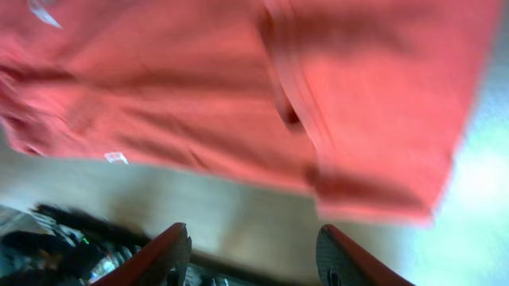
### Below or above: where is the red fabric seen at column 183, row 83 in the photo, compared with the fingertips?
above

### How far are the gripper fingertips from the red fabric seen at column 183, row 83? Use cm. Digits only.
18.0

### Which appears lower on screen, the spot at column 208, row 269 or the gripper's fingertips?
the spot at column 208, row 269

